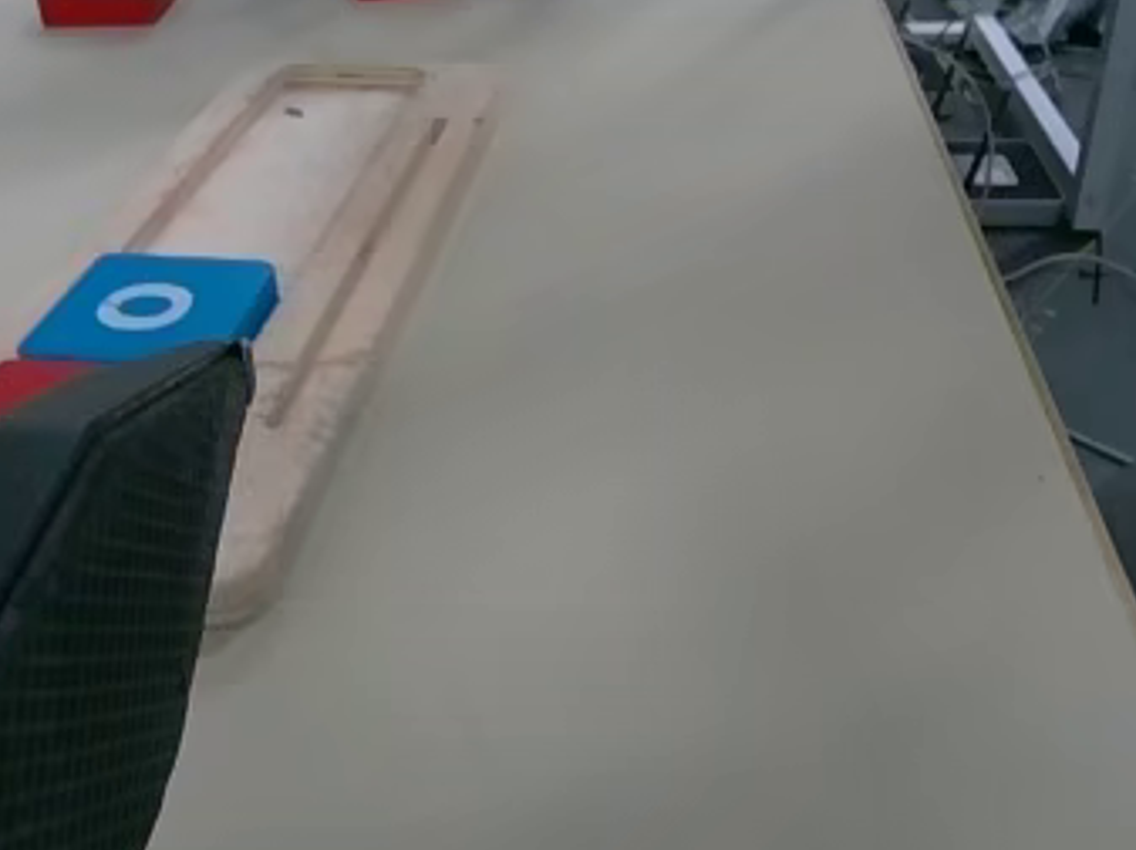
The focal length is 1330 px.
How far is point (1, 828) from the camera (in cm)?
6.2
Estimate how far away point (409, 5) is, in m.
0.34
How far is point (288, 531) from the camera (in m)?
0.16
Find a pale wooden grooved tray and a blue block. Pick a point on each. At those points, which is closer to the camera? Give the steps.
Pale wooden grooved tray: at (325, 170), depth: about 24.5 cm
Blue block: at (139, 305), depth: about 19.4 cm
Compare the depths: 19.4 < 24.5
Closer to the camera: blue block
